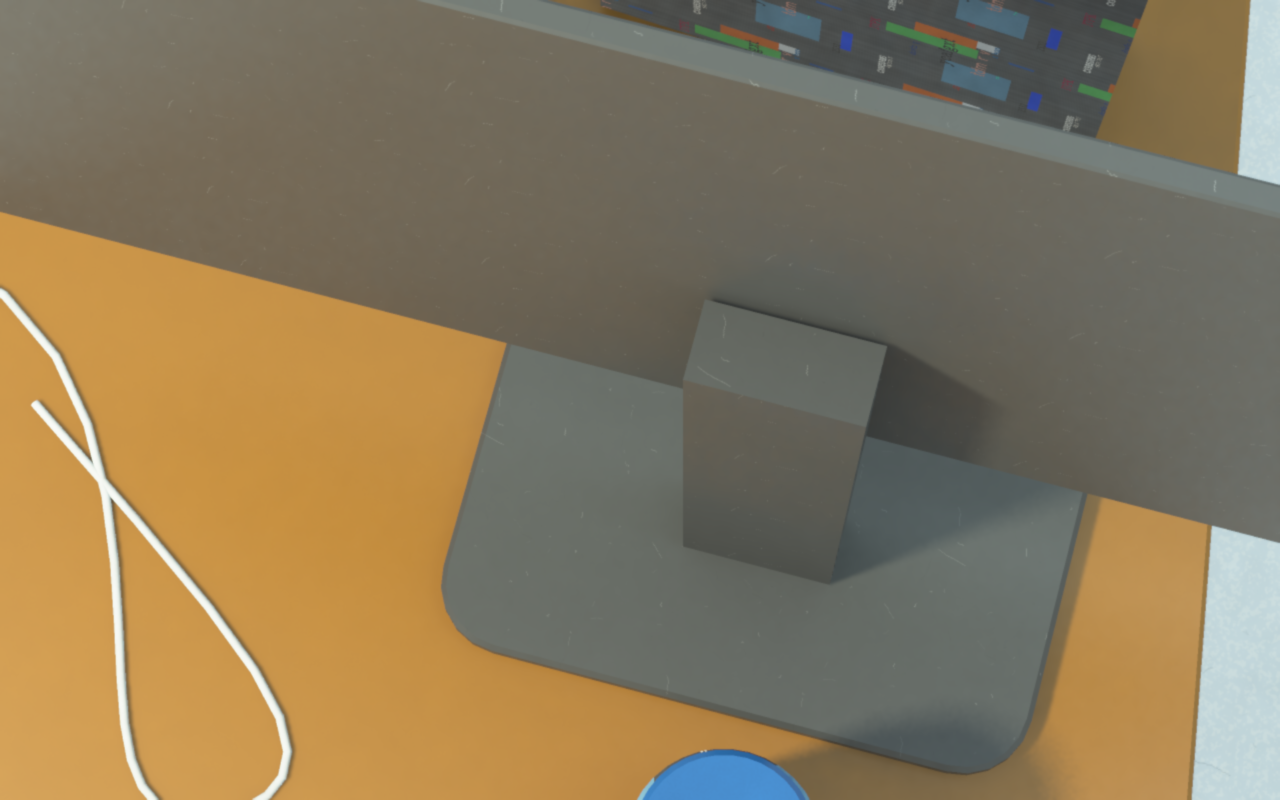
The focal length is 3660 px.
Q1. Is the camera closer to the monitor located at (784, 293) than to the surface at (537, 607)? (Y/N)
A1. Y

Q2. Is it more than 3 ft from the camera to the surface at (21, 449)? (Y/N)
A2. Y

Q3. the depth at the surface at (1256, 9)?
A3. roughly 7.6 ft

Q4. Is it the surface at (1178, 327) or the surface at (471, 683) that's farther from the camera?
A4. the surface at (471, 683)

Q5. What depth would a depth sensor at the camera report for the surface at (524, 351)?
A5. roughly 4.4 ft

Q6. Give the 3D distance separating the monitor located at (784, 293) and the surface at (843, 339).
A6. roughly 0.1 ft

Q7. Depth reading at the surface at (843, 339)?
A7. roughly 3.5 ft

